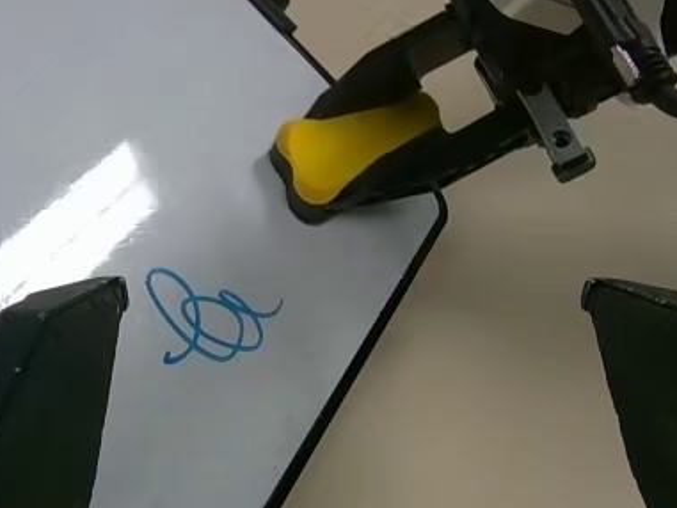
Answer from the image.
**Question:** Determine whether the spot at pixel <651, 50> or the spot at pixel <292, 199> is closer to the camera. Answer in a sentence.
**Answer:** The spot at pixel <651, 50> is in front.

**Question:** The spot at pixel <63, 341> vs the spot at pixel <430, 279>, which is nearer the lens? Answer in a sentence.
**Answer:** The spot at pixel <63, 341> is closer to the camera.

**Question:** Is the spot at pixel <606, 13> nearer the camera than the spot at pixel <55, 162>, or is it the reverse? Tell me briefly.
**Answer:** Should be the spot at pixel <606, 13>.

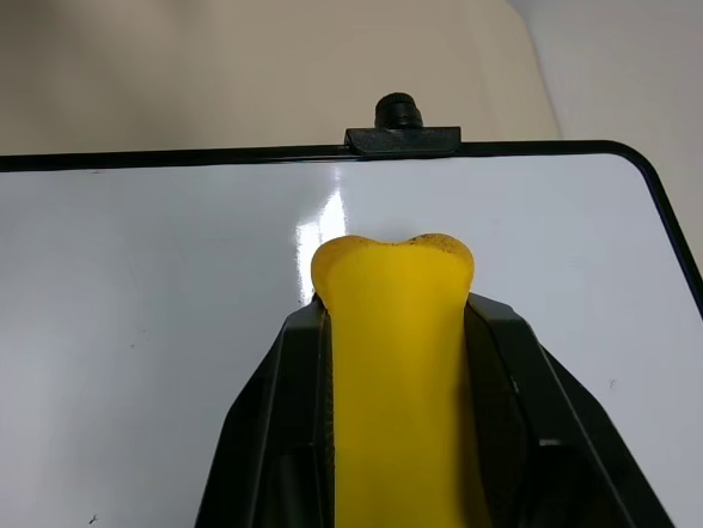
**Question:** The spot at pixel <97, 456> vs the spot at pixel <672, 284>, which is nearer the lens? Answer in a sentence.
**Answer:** The spot at pixel <97, 456> is closer to the camera.

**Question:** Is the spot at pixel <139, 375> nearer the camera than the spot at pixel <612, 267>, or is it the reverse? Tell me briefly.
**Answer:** Should be the spot at pixel <139, 375>.

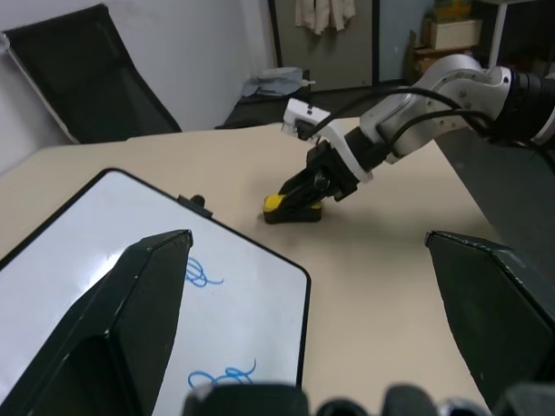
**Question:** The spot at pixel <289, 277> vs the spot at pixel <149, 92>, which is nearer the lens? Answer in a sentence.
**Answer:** The spot at pixel <289, 277> is closer to the camera.

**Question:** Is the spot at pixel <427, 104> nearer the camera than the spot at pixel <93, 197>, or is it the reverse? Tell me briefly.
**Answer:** Should be the spot at pixel <93, 197>.

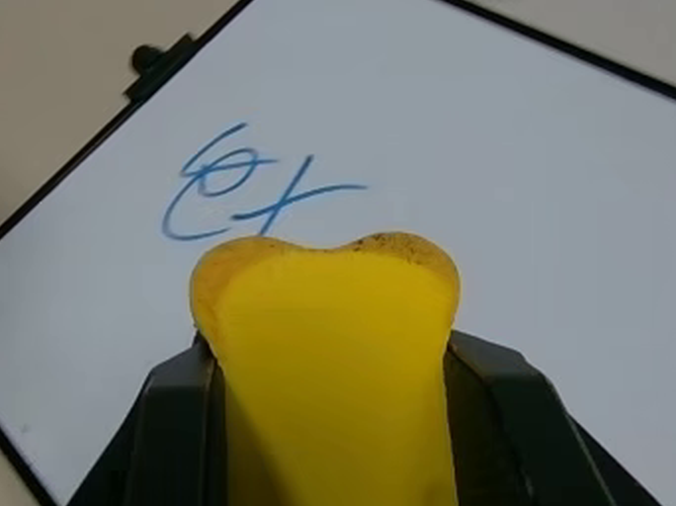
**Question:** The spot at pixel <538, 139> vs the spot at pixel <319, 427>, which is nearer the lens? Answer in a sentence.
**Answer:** The spot at pixel <319, 427> is closer to the camera.

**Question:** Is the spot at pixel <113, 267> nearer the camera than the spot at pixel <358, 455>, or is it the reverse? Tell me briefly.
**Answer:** Should be the spot at pixel <358, 455>.

